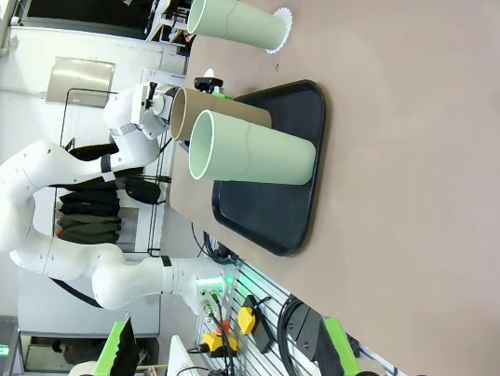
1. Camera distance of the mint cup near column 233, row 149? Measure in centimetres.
Estimated at 39 cm.
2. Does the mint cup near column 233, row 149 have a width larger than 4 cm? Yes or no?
yes
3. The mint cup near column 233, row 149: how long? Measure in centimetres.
Roughly 17 cm.
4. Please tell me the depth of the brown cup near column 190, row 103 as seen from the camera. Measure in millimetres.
Roughly 488 mm from the viewpoint.
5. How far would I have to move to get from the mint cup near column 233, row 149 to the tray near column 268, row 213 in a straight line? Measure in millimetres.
That's roughly 195 mm.
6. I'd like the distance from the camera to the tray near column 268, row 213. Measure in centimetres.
I'd say 56 cm.
